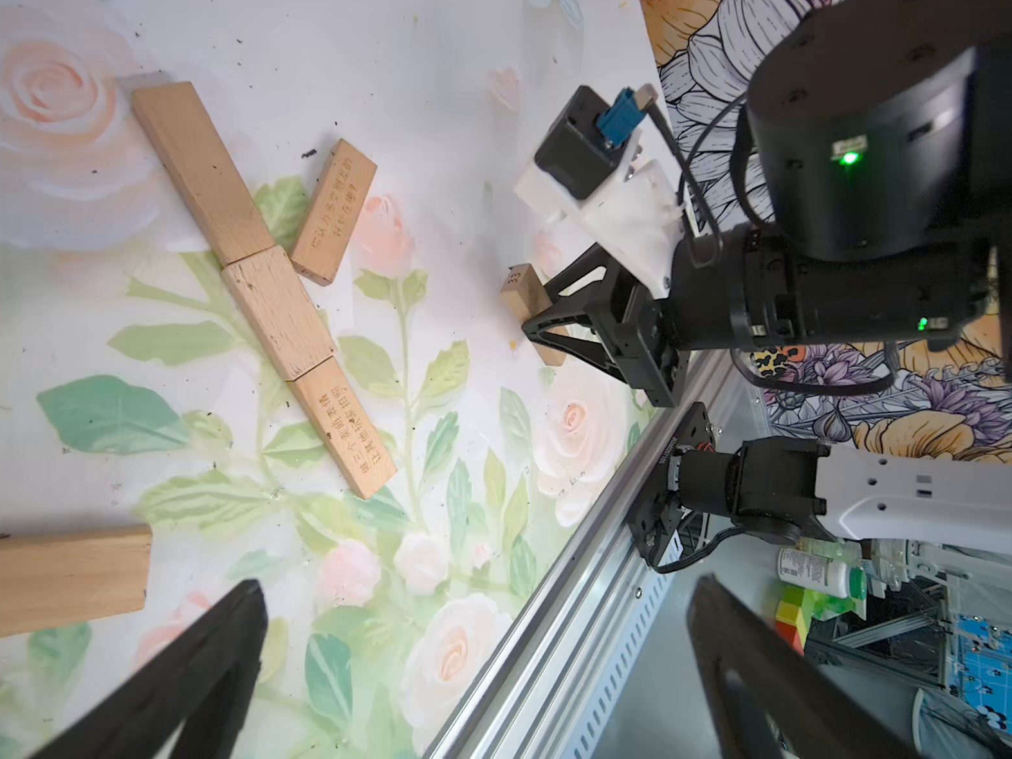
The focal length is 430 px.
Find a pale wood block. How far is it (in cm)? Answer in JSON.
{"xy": [172, 114], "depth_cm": 19.2}
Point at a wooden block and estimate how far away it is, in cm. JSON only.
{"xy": [348, 175], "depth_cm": 24.6}
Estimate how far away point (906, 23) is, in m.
0.128
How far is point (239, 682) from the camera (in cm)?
8.6
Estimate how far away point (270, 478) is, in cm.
22.5
